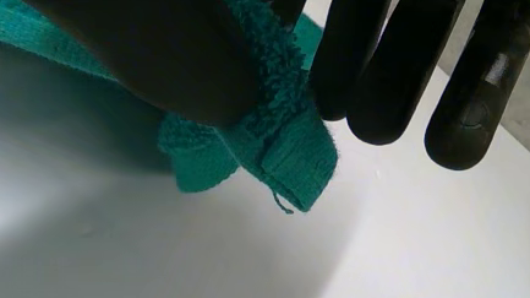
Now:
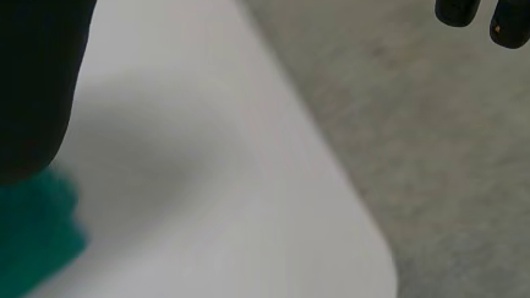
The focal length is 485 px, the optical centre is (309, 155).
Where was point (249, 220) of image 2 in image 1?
[472, 175]
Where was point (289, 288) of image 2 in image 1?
[518, 222]
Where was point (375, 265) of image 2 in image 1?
out of view
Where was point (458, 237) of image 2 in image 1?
out of view
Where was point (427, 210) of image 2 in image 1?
out of view
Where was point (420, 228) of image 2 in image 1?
out of view
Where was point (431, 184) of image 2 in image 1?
out of view
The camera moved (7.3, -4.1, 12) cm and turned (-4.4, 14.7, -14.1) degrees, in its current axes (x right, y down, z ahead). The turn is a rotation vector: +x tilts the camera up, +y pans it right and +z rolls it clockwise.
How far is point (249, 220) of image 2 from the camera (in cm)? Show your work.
Match in image 1: (472, 175)
Lens distortion: small
Without the rotation = (472, 175) rotated by (4.4, -14.7, 14.1) degrees = (338, 160)
Shift in x = 338 − 249 = 89 px
Pixels from centre = 338 − 309 = 29 px
Depth = (focal length × move right − pixels from centre × move ahead) ÷ shift = (485 × 7.3 − 29 × 12) ÷ 89 = (3540.5 − 348) ÷ 89 = 3192.5 ÷ 89 = 35.9 cm
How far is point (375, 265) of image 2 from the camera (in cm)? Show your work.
Match in image 1: out of view, so can't triangulate
Estimated depth ≈ 53.1 cm
